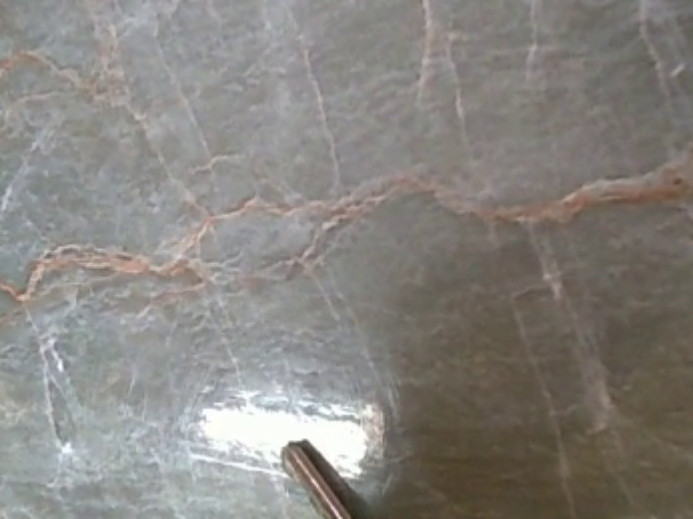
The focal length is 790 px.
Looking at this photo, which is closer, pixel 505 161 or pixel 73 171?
pixel 505 161

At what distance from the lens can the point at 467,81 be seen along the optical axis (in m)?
0.082

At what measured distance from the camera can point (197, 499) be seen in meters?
0.112

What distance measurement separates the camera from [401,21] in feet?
0.275

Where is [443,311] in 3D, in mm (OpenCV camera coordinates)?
(11, 6, 90)

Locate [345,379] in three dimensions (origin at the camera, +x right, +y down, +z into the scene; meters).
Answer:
(0.000, 0.015, 0.097)

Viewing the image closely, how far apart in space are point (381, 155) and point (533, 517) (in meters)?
0.046

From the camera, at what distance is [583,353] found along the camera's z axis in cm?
8.4

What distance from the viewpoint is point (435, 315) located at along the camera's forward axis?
3.55 inches

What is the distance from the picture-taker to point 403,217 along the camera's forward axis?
0.089m

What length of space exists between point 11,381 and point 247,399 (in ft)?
0.133

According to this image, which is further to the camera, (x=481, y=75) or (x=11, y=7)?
(x=11, y=7)

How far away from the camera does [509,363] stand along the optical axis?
0.288 ft

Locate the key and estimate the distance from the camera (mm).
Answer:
(319, 489), 101 mm

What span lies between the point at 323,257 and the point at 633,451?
0.042 meters

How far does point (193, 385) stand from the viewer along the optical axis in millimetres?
107
